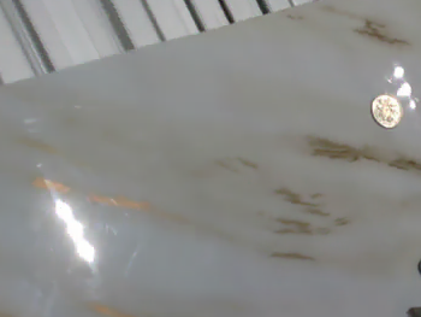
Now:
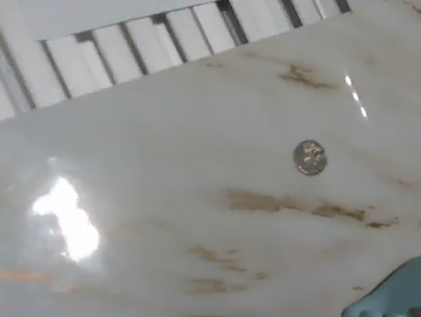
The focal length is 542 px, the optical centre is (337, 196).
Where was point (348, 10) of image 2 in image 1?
out of view
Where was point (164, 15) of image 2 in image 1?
out of view
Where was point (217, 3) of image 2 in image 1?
out of view
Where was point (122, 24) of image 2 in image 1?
out of view
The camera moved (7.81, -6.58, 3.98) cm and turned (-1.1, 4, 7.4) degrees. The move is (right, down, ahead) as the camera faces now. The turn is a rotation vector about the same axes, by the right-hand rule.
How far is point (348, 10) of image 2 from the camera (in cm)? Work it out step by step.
Match in image 1: out of view, so can't triangulate
Depth ≈ 42.2 cm
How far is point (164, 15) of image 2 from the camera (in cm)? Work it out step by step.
Match in image 1: out of view, so can't triangulate
Depth ≈ 35.4 cm
